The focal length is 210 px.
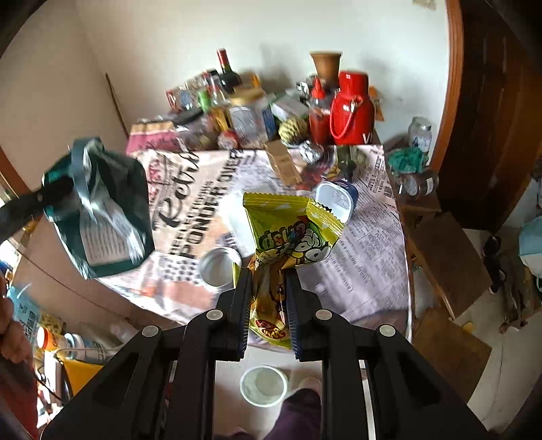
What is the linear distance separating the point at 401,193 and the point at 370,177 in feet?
1.19

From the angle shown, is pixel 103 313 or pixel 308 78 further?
pixel 103 313

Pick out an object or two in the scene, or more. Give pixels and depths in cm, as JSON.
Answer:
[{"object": "metal lid", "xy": [219, 267], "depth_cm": 34.3}, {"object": "blue-white tub", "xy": [335, 200], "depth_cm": 34.2}, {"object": "white round bin", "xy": [263, 386], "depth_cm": 70.1}, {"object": "yellow-green snack wrapper", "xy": [291, 234], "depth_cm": 11.7}]

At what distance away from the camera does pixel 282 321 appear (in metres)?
0.11

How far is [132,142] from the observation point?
0.61 m

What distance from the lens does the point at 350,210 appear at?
31.9cm

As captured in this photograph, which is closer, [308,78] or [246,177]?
[246,177]

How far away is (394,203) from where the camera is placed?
347mm

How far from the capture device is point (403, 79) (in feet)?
1.59

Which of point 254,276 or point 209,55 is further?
point 209,55

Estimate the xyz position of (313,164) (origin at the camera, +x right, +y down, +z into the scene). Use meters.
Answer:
(0.111, -0.139, 0.462)

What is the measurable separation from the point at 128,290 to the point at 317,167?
49.9cm

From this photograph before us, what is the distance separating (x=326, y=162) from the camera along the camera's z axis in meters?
0.46

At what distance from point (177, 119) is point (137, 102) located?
602 mm

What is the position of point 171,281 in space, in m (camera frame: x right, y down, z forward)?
(-0.175, 0.106, 0.347)

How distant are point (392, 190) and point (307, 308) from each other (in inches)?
15.33

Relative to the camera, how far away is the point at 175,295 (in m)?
0.33

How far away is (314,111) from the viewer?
0.45m
